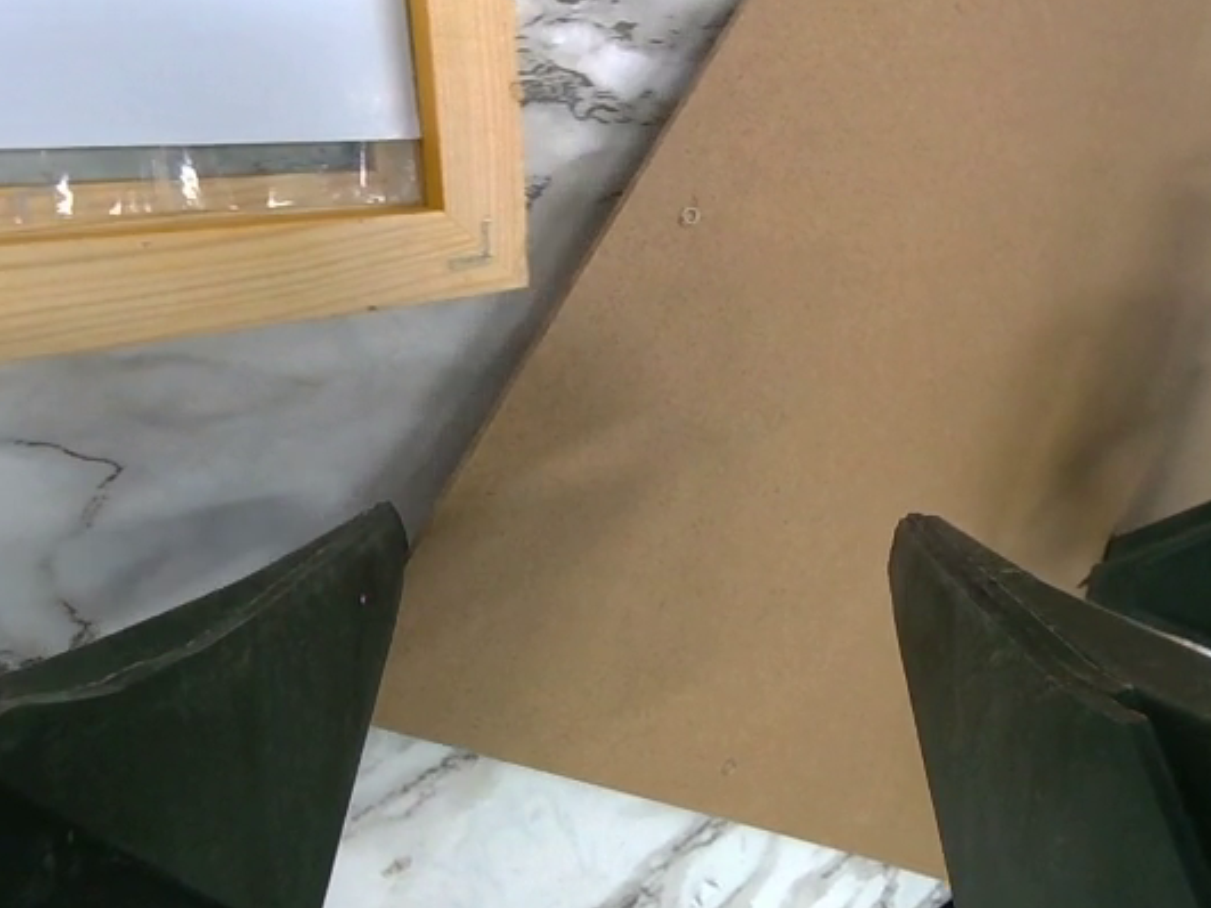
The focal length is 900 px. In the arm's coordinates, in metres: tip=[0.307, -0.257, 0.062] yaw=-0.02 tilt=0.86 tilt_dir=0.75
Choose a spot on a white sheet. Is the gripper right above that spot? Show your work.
White sheet: pixel (149, 5)
Spot straight below the gripper: (537, 474)
Offset right in the image: about -0.054 m
Offset up in the image: about 0.082 m
Image right, in the arm's axes = (cos(yaw), sin(yaw)) = (cos(-0.02), sin(-0.02)) = (1.000, -0.020)
Image up, in the arm's axes = (-sin(yaw), cos(yaw)) = (0.020, 1.000)
Move = offset right * image right + offset up * image up = -0.054 * (1.000, -0.020) + 0.082 * (0.020, 1.000) = (-0.052, 0.083) m
Target = tip + move = (0.307, -0.257) + (-0.052, 0.083) = (0.255, -0.174) m
Length of the move = sqrt((-0.052)^2 + 0.083^2) = 0.098 m
Lined up (within 0.02 m)? 0.098 >= 0.02, so no
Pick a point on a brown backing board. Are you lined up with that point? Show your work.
Brown backing board: pixel (979, 284)
Spot straight below the gripper: (537, 474)
Offset right in the image: about 0.143 m
Offset up in the image: about 0.024 m
Image right, in the arm's axes = (cos(yaw), sin(yaw)) = (cos(-0.02), sin(-0.02)) = (1.000, -0.020)
Image up, in the arm's axes = (-sin(yaw), cos(yaw)) = (0.020, 1.000)
Move = offset right * image right + offset up * image up = 0.143 * (1.000, -0.020) + 0.024 * (0.020, 1.000) = (0.143, 0.021) m
Target = tip + move = (0.307, -0.257) + (0.143, 0.021) = (0.450, -0.236) m
Length of the move = sqrt(0.143^2 + 0.021^2) = 0.145 m
Lined up (within 0.02 m)? 0.145 >= 0.02, so no
